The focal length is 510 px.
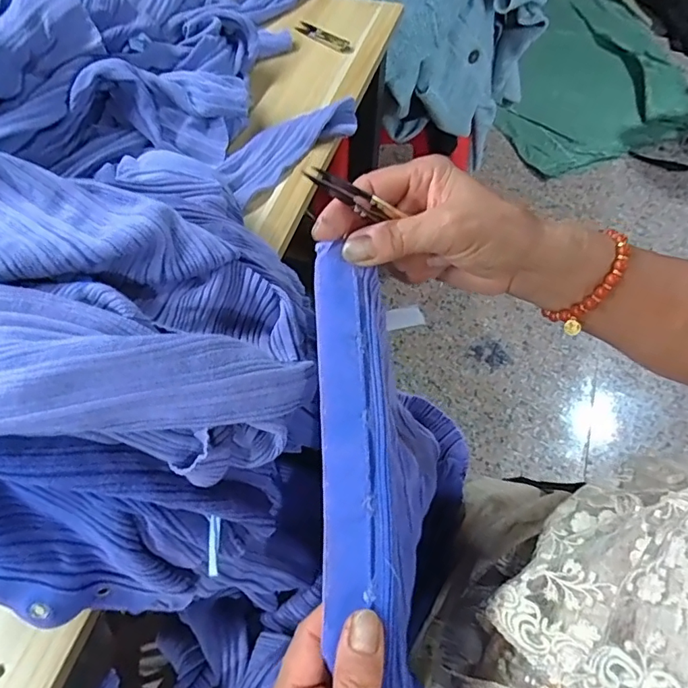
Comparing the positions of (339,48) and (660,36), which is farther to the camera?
(660,36)

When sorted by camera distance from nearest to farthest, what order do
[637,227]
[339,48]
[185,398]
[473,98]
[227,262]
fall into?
[185,398] < [227,262] < [339,48] < [473,98] < [637,227]

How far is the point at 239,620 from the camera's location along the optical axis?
427 millimetres

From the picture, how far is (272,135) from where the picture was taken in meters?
0.58

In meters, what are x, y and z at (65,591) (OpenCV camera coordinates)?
(-0.165, 0.146, 0.299)

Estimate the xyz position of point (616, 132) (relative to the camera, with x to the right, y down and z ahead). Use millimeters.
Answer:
(929, -720, 1723)

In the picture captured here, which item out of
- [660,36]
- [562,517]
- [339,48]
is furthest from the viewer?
[660,36]

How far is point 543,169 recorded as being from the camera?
164.9cm

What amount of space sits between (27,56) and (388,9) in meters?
0.51

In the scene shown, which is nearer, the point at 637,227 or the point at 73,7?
the point at 73,7

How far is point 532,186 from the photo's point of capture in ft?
5.22

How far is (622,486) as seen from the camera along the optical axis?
0.38m

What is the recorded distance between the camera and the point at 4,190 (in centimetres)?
28.5

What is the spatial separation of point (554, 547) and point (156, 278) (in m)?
0.30

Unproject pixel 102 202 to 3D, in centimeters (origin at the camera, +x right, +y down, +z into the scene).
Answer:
(-14.3, -8.4, 30.1)

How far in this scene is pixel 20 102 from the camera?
473 mm

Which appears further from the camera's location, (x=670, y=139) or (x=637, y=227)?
(x=670, y=139)

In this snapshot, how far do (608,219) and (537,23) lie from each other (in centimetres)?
73.1

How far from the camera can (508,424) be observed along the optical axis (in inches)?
46.35

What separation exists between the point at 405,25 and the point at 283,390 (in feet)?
2.68

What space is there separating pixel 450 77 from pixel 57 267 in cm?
87.6

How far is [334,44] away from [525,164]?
1140mm

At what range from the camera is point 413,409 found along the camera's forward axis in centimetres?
56.0
